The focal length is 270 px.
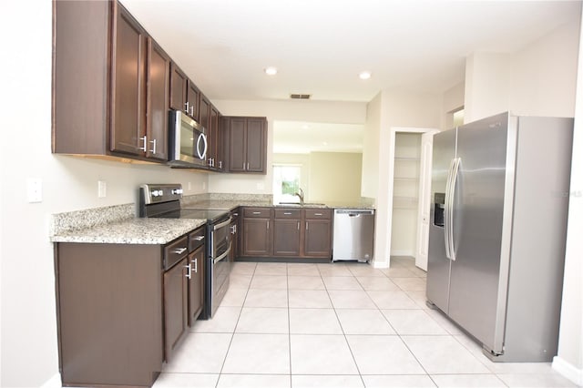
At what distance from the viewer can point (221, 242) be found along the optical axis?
2.64 m

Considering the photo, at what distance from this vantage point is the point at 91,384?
61.5 inches

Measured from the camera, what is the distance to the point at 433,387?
5.41 feet

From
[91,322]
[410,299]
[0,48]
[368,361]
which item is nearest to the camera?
[0,48]

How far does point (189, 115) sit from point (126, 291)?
1.77m

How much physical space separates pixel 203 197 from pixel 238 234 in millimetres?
849

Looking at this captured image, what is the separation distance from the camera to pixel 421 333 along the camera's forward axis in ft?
7.34

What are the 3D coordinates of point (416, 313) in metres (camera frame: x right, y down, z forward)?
(1.18, 1.13, 2.58)

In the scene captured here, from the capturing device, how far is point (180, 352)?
192 cm

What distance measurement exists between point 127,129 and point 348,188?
30.9 ft

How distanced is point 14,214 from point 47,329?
66 cm

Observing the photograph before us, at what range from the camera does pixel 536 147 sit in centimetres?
181

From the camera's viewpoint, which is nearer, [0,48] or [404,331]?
[0,48]

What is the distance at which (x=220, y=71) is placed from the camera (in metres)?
3.32

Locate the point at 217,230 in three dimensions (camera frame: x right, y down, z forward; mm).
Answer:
(-667, 331, 2469)

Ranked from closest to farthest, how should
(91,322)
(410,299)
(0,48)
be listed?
(0,48) → (91,322) → (410,299)

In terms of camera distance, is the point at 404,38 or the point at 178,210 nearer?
the point at 404,38

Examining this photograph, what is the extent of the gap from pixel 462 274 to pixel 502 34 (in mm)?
2087

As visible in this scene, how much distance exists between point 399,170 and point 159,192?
368 cm

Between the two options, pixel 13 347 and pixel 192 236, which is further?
pixel 192 236

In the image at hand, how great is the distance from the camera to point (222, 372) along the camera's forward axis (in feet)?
5.69

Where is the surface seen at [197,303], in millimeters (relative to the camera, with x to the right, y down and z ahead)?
(-739, 860, 2152)

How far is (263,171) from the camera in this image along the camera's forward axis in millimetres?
4359
